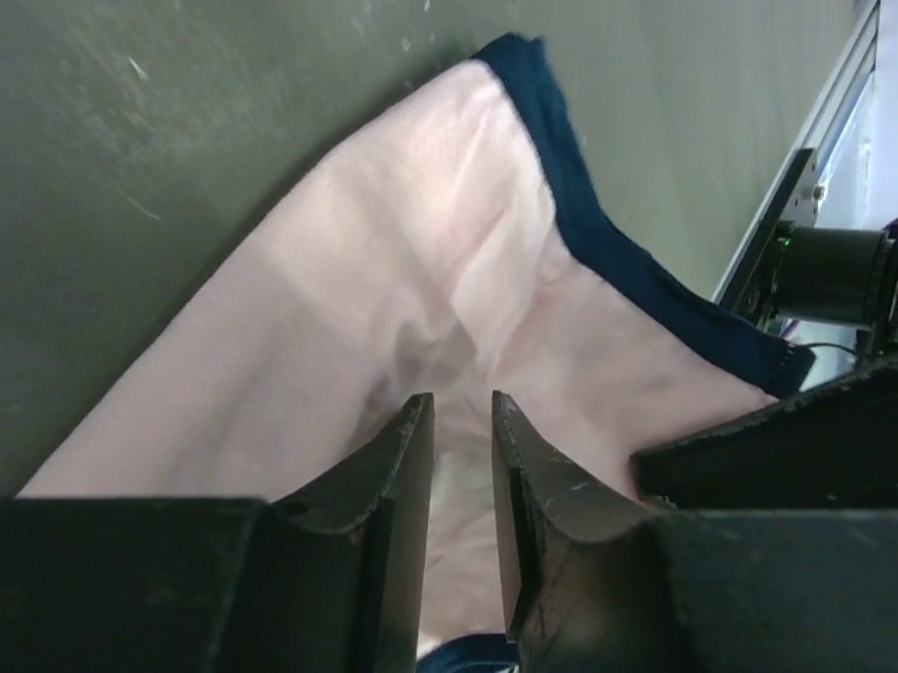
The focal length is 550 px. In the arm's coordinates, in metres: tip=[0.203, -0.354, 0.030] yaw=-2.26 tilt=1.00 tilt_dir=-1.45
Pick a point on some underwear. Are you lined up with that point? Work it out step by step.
Underwear: at (423, 253)
Going straight down, the gripper lands at: (442, 402)
Offset right in the picture ≈ -0.009 m
Offset up in the picture ≈ 0.042 m
Picture right, in the arm's axes = (cos(yaw), sin(yaw)) = (cos(-2.26), sin(-2.26)) = (-0.636, -0.772)
Picture up, in the arm's axes = (-sin(yaw), cos(yaw)) = (0.772, -0.636)
Move = offset right × picture right + offset up × picture up = -0.009 × (-0.636, -0.772) + 0.042 × (0.772, -0.636) = (0.038, -0.020) m
New position = tip + move = (0.203, -0.354) + (0.038, -0.020) = (0.241, -0.374) m
Length of the move = √(0.038² + (-0.020)²) = 0.043 m
Lined up (within 0.02 m)? 0.043 ≥ 0.02, so no
